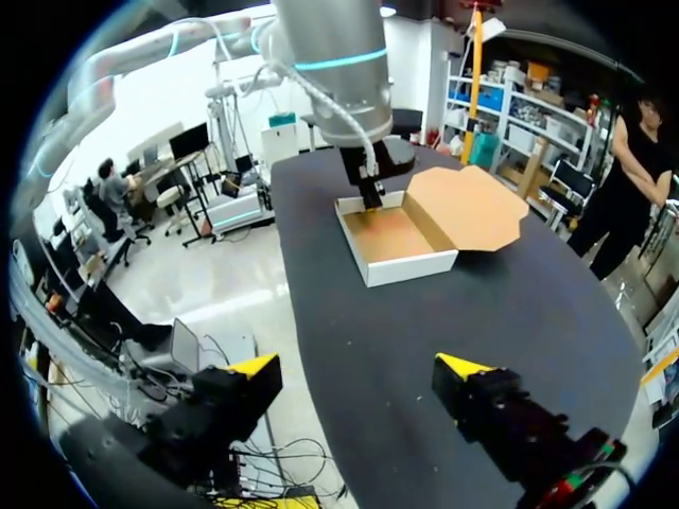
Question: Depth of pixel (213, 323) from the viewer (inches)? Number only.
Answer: 42.0

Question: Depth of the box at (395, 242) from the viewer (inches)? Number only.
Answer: 14.8

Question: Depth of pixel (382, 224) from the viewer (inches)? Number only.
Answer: 16.2

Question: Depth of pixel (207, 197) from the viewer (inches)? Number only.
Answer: 81.7

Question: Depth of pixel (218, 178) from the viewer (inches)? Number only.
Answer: 73.6

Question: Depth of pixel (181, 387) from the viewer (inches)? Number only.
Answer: 26.3

